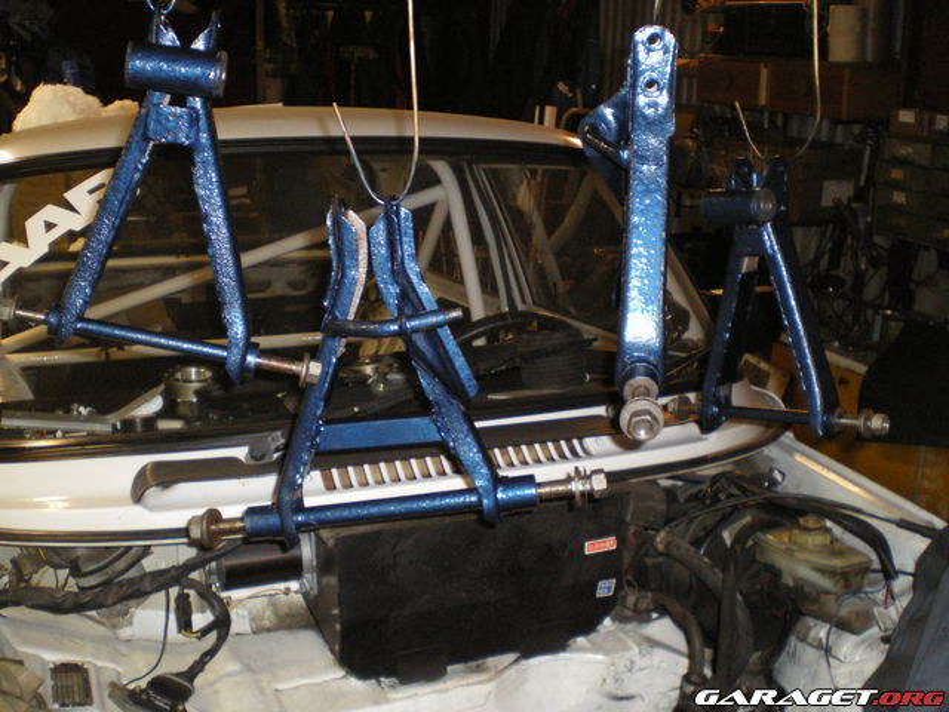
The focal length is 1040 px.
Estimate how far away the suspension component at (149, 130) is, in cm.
89.9
